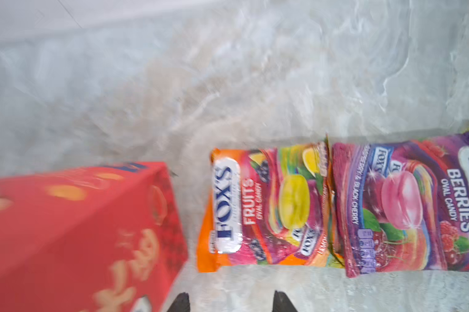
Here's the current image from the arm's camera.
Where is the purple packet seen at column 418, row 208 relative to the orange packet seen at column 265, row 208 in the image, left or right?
right
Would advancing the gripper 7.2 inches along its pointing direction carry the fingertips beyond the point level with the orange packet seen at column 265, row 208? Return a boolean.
True
